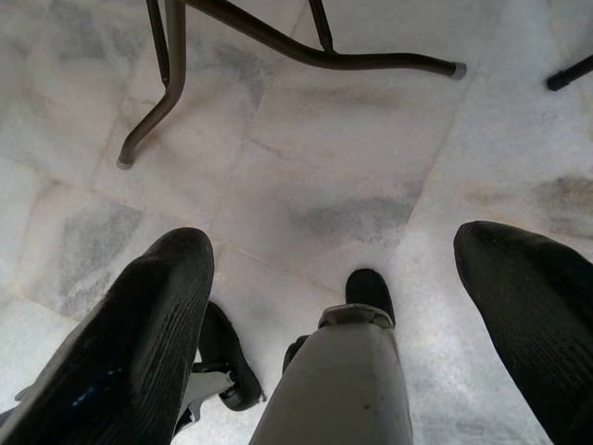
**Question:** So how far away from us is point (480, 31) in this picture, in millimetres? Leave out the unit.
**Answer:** 613

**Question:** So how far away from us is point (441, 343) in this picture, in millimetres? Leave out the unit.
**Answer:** 587

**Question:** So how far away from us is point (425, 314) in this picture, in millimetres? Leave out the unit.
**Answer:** 594

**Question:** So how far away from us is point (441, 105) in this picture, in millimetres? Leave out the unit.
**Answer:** 615

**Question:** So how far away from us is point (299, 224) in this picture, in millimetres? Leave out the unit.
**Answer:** 645

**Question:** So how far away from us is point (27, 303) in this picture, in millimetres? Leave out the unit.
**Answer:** 748

